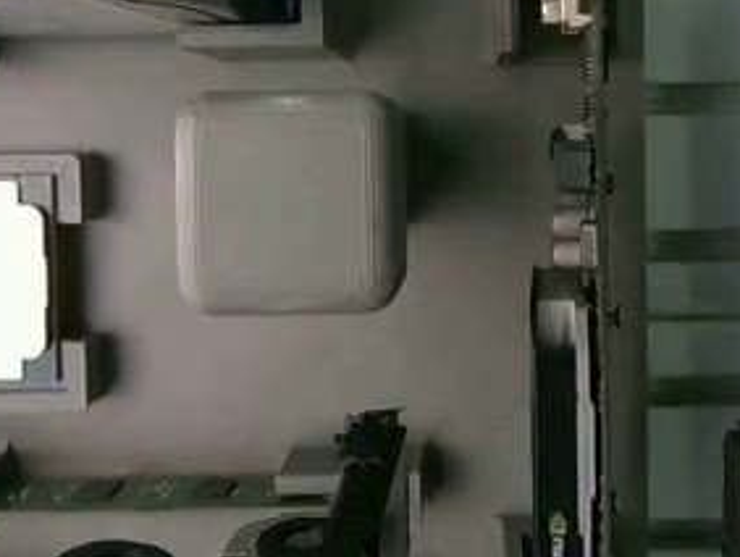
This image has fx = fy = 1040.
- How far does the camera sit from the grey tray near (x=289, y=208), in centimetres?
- 13.2 cm.
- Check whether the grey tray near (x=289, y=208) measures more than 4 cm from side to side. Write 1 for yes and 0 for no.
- 0
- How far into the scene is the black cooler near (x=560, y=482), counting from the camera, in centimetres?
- 20.0 cm.
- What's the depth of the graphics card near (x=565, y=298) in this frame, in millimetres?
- 202 mm.
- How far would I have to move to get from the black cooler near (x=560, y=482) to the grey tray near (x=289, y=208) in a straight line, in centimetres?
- 9.6 cm.
